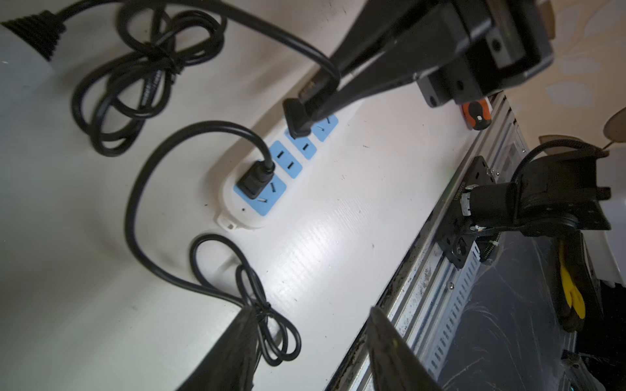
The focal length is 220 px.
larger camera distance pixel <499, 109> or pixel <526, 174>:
pixel <499, 109>
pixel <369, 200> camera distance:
274 mm
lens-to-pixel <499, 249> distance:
404 mm
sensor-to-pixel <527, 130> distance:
513 mm
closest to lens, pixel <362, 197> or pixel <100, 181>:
pixel <100, 181>
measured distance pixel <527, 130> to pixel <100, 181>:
760 mm
